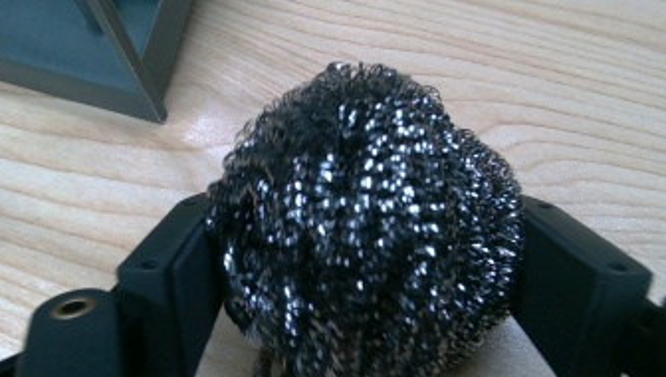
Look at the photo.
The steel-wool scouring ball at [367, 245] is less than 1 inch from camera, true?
no
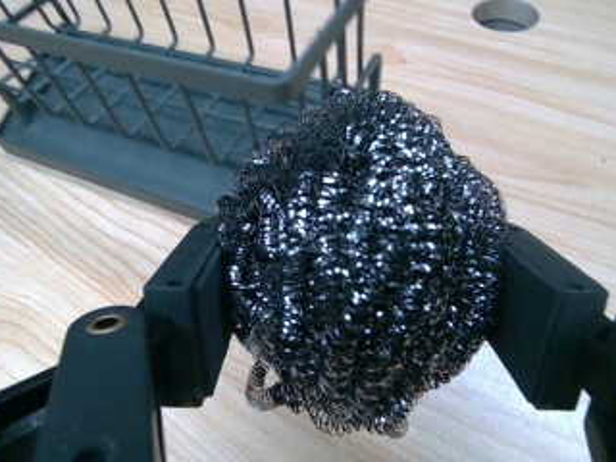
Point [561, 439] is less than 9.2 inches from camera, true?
yes
